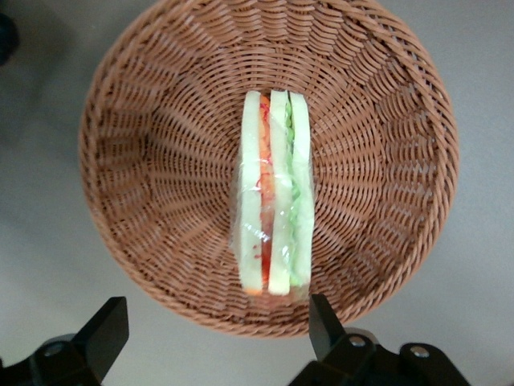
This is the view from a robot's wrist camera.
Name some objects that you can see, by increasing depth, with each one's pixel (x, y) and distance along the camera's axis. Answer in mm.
1. wrapped sandwich: [272, 227]; 194 mm
2. brown wicker basket: [160, 134]; 277 mm

